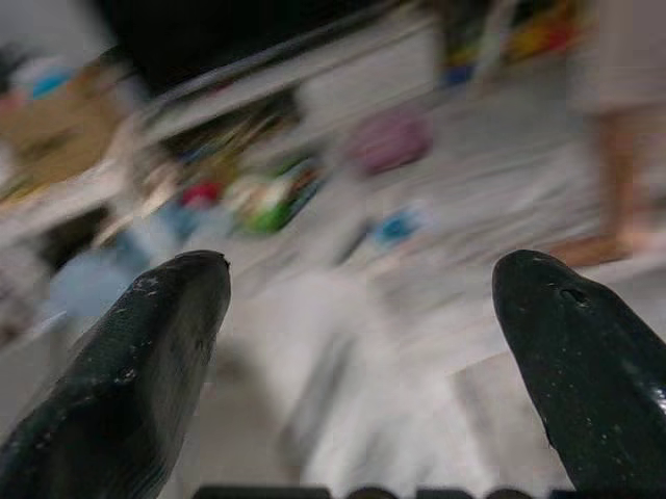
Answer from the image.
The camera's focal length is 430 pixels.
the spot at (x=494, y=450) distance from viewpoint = 770 millimetres
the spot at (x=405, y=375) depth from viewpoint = 911 millimetres
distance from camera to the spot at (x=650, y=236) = 962 millimetres
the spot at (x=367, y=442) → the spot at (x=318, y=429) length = 108 millimetres
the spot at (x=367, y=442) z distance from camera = 845 millimetres
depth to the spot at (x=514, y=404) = 811 millimetres
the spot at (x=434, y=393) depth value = 869 millimetres
